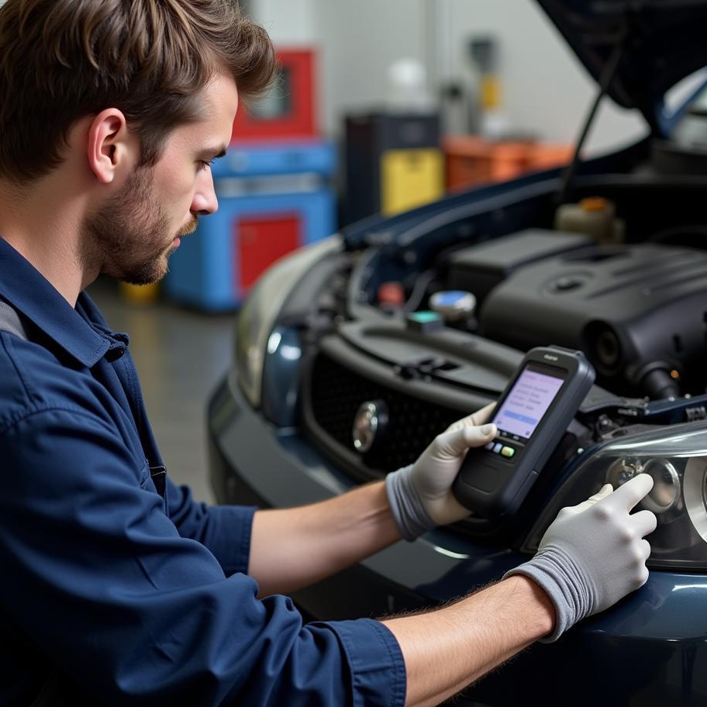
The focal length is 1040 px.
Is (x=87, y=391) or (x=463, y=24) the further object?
(x=463, y=24)

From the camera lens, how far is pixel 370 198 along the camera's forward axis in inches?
270

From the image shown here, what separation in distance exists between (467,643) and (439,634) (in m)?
0.03

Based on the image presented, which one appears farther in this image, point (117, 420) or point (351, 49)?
point (351, 49)

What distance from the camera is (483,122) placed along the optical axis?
274 inches

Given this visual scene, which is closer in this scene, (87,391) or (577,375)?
(87,391)

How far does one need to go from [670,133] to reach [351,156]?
4683 mm

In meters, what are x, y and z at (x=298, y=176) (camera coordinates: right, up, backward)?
(-0.35, 1.13, -6.66)

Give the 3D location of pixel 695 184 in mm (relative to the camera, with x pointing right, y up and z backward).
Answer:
(697, 345, -2122)

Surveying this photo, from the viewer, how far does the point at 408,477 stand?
1.48 m

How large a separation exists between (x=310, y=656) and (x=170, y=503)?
0.50 metres

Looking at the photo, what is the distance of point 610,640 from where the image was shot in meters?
1.15

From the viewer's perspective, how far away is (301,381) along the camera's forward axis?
2.03m

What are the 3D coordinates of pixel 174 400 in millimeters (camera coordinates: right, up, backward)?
(-754, -198, -4411)

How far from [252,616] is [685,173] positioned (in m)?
1.58

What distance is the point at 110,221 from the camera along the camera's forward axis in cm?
114

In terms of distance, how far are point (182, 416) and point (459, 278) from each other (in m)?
2.21

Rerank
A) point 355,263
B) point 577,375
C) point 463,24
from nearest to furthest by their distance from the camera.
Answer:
point 577,375
point 355,263
point 463,24

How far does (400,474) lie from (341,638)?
1.46 feet

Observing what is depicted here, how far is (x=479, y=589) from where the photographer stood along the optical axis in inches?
50.2

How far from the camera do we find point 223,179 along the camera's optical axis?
640 cm

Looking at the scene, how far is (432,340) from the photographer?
1792 mm

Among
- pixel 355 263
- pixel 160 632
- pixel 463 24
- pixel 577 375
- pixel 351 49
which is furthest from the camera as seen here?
pixel 351 49
